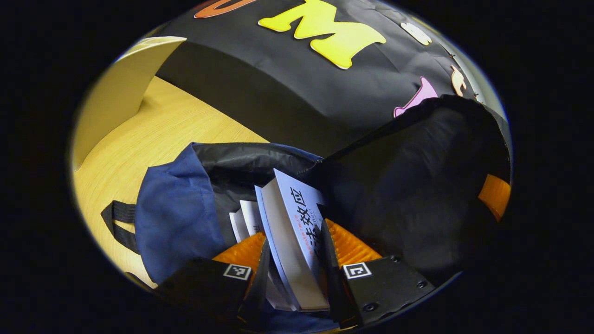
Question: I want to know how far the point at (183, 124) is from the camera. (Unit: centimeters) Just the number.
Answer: 22.0

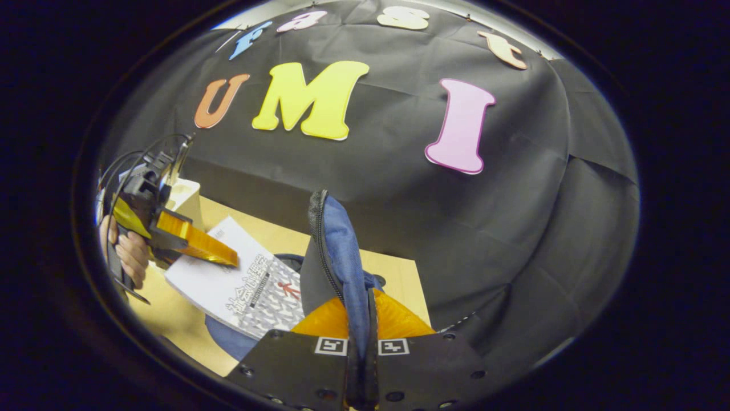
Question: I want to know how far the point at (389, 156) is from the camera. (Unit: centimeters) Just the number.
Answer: 45.7

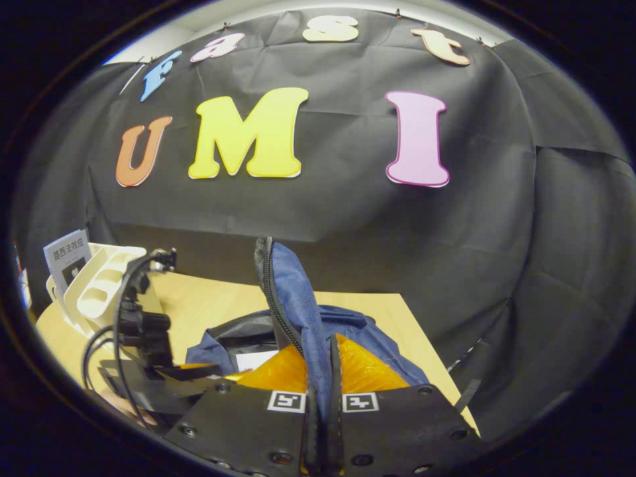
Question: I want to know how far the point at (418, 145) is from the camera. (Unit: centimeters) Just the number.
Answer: 45.2

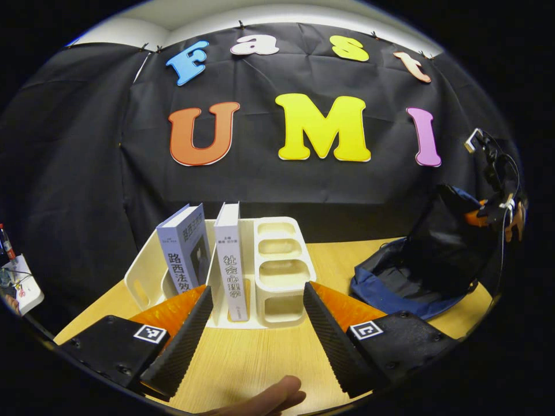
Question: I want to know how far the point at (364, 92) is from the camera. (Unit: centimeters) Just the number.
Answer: 52.2

